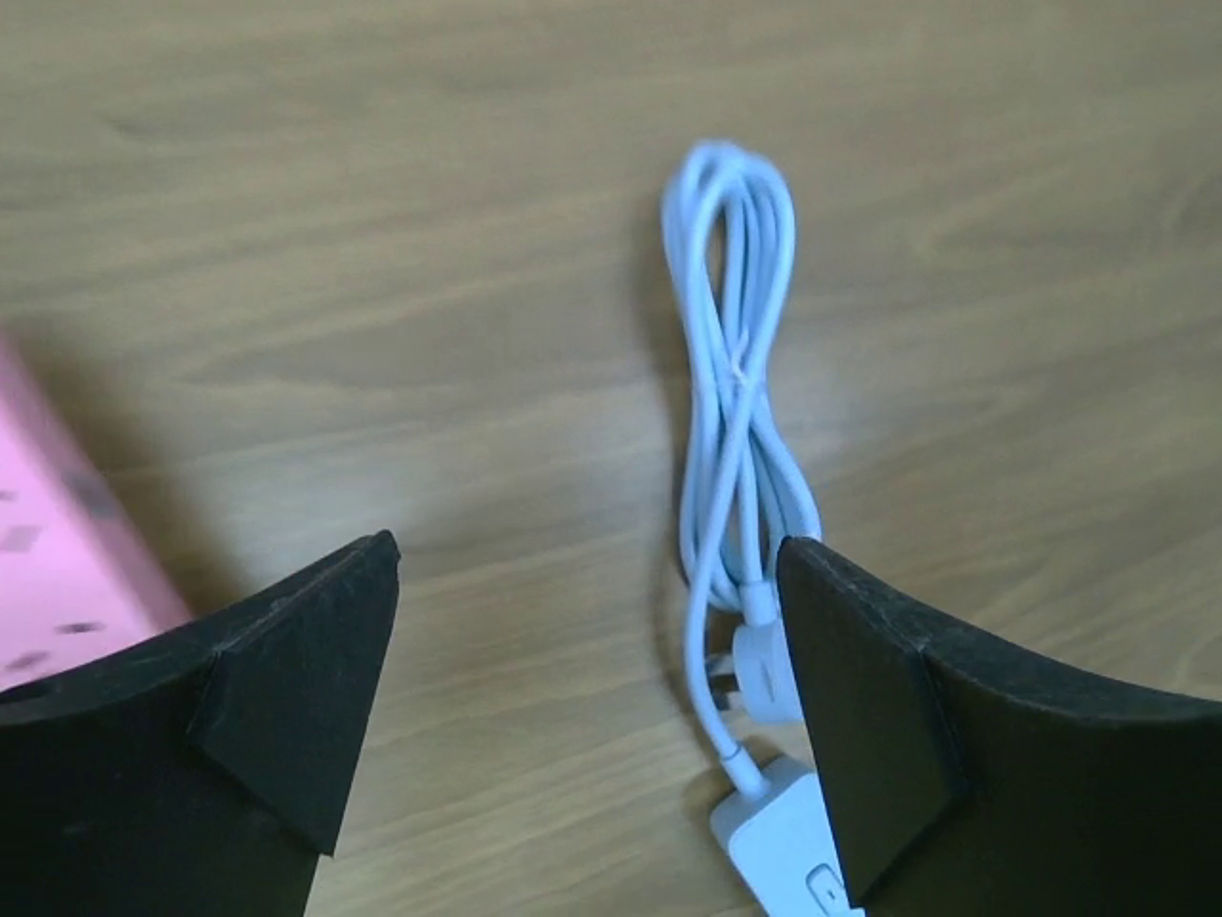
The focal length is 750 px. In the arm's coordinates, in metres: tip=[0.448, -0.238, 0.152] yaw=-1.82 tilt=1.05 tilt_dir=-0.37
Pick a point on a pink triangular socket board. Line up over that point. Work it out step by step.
Pink triangular socket board: at (86, 593)
Going straight down, the gripper lands at: (532, 564)
Gap right in the picture ≈ -0.122 m
Gap up in the picture ≈ -0.008 m
Picture right, in the arm's axes = (cos(yaw), sin(yaw)) = (cos(-1.82), sin(-1.82)) = (-0.247, -0.969)
Picture up, in the arm's axes = (-sin(yaw), cos(yaw)) = (0.969, -0.247)
Move = gap right × picture right + gap up × picture up = -0.122 × (-0.247, -0.969) + (-0.008) × (0.969, -0.247) = (0.022, 0.120) m
New position = tip + move = (0.448, -0.238) + (0.022, 0.120) = (0.470, -0.118) m
Distance to move = √(0.022² + 0.120²) = 0.122 m
Lined up to begin with (within 0.02 m)? 0.122 ≥ 0.02, so no
